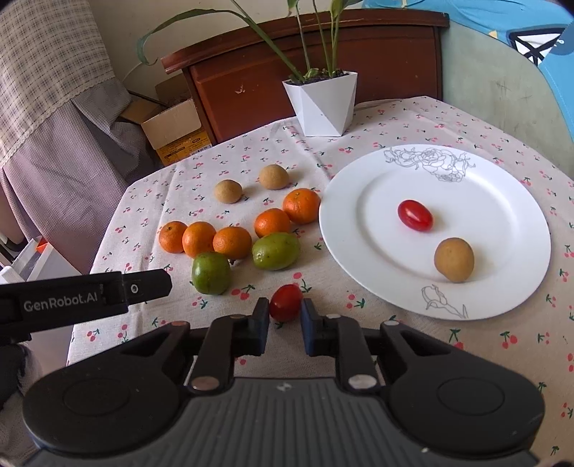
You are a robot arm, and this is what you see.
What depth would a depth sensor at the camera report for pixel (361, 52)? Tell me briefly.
Maybe 33.9 cm.
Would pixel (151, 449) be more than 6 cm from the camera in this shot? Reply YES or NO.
NO
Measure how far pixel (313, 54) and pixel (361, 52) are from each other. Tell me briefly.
Around 8.2 cm.
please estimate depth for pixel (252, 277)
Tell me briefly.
About 19.8 cm from the camera.
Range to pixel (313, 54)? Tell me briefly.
Approximately 33.3 cm.
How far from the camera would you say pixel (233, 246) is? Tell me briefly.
It's 19.8 cm away.
